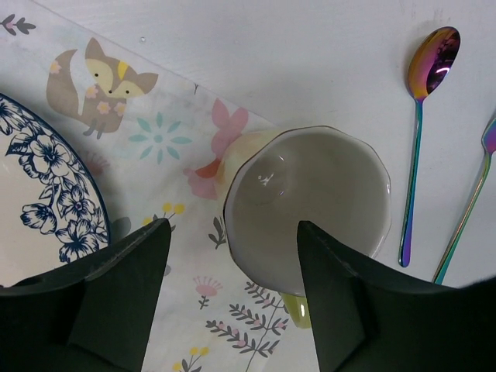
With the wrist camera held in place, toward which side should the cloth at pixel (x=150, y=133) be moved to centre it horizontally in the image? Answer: right
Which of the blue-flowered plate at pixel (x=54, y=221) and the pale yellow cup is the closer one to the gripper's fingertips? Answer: pale yellow cup
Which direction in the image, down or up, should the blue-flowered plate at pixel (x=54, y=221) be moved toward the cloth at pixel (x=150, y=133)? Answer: up
